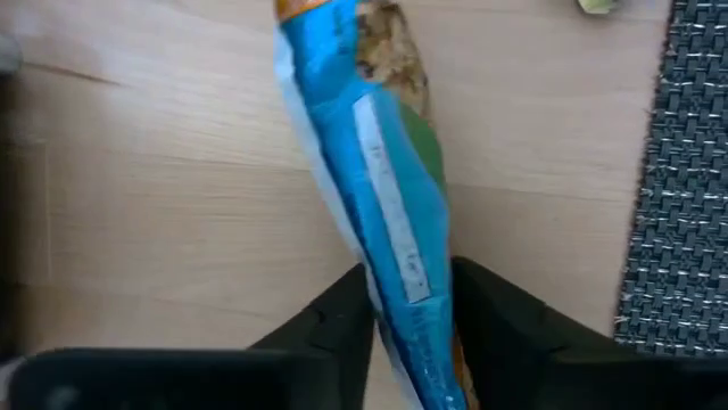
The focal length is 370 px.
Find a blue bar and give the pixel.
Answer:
(381, 228)

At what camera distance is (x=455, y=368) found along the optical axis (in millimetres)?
85

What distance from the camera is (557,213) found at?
0.10 metres

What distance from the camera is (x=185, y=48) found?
0.374 ft

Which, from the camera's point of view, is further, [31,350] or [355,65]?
[31,350]

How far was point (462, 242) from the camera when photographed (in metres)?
0.10

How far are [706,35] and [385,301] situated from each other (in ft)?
0.34

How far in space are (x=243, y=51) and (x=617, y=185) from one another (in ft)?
0.37

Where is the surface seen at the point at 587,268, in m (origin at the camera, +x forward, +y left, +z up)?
(0.100, -0.060, -0.016)

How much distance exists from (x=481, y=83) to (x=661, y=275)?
7.1cm

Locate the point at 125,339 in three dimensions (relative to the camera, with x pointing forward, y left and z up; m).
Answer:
(0.123, 0.082, -0.044)

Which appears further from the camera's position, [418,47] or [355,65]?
[418,47]

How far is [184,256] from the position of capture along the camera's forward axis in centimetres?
11.8

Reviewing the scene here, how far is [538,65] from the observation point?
99 millimetres

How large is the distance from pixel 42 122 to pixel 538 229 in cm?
16.2

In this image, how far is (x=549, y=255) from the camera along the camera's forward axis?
0.10 metres

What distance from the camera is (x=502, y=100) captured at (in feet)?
0.33

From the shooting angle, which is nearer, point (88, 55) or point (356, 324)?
point (356, 324)
